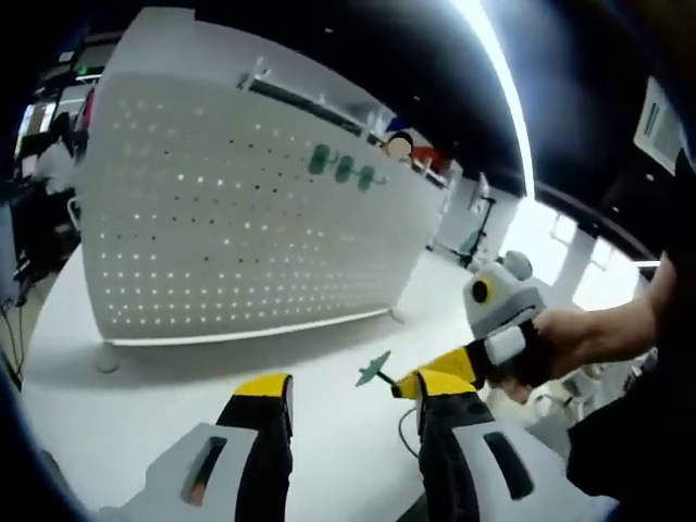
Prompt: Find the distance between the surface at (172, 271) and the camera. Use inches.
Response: 9.3 inches.

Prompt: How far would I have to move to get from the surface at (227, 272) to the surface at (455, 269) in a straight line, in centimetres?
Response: 177.5 centimetres.

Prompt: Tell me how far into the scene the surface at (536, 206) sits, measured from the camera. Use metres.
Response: 3.789 metres.

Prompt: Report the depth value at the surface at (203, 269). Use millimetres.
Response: 269 millimetres.

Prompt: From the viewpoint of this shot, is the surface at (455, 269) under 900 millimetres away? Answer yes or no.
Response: No.

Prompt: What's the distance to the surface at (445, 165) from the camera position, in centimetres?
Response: 411.7 centimetres.

